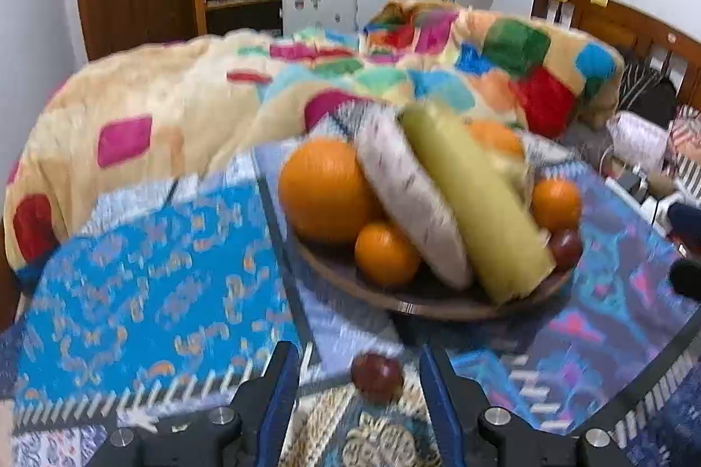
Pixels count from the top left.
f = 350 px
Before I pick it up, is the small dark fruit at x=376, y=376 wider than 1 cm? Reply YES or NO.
YES
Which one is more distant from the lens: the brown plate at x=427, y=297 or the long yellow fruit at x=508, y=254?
The brown plate
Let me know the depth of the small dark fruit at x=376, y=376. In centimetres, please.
13.7 cm
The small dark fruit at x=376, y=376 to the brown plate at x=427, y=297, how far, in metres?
0.048 m
